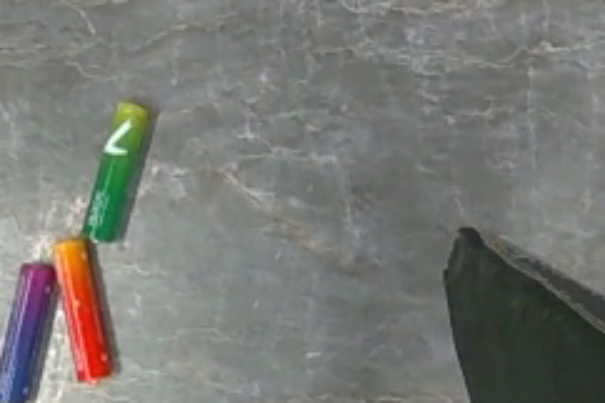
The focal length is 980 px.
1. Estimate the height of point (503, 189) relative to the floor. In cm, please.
0.0 cm
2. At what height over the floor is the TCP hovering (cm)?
14.8 cm
